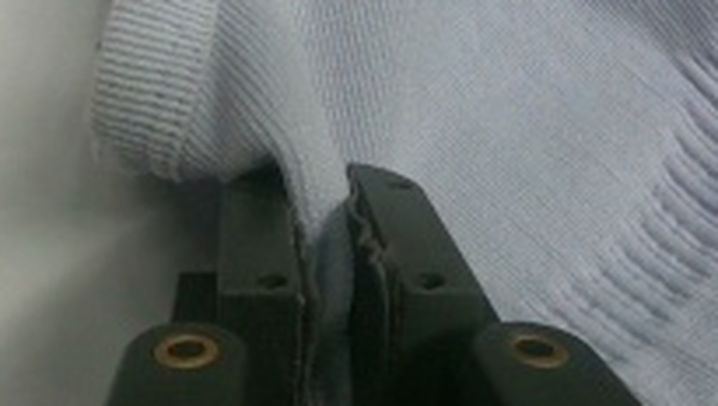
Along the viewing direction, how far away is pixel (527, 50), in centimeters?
Looks like 17.7 centimeters.
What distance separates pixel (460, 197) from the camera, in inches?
Its depth is about 6.1 inches.
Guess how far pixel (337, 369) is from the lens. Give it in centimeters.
Approximately 9.5 centimeters.
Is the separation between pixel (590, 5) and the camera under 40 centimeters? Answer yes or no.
yes
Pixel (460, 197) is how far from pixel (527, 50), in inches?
Just about 1.7 inches.
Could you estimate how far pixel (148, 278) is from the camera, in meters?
0.125 meters or so.
